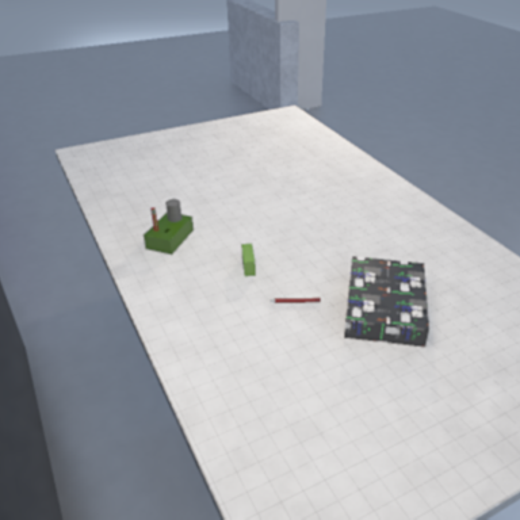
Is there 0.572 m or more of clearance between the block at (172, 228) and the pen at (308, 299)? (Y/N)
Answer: N
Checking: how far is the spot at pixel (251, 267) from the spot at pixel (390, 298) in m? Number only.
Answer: 0.288
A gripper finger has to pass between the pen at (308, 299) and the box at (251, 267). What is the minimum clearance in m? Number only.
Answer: 0.087
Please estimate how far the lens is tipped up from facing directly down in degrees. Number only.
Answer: 54
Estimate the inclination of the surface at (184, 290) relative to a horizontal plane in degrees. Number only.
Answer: 0
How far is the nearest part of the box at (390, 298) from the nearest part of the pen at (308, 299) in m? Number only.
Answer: 0.051
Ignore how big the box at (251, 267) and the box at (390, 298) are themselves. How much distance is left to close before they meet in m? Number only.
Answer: 0.190
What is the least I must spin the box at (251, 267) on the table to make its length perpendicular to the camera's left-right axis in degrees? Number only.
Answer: 5
